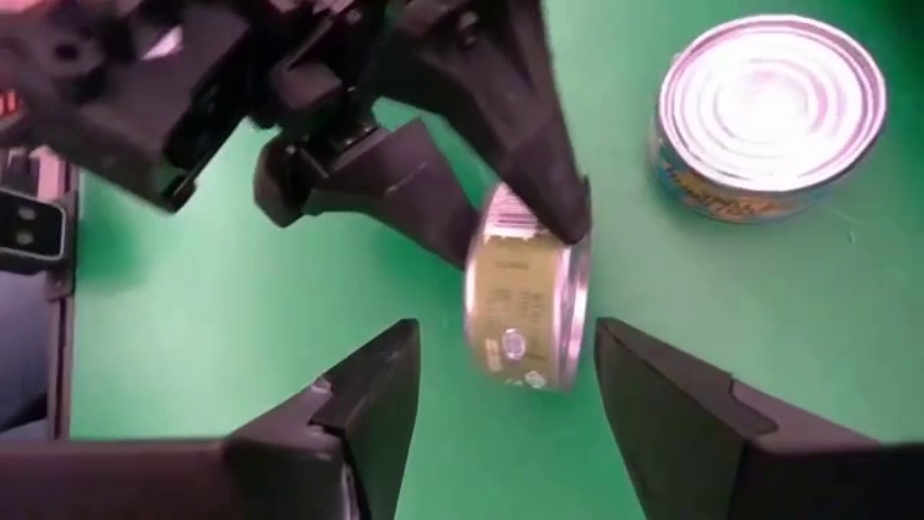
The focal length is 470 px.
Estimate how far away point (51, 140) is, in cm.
11.3
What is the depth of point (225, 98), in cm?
12.7
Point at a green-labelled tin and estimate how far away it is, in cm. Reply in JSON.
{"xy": [527, 296], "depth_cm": 14.8}
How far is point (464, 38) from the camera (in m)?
0.119
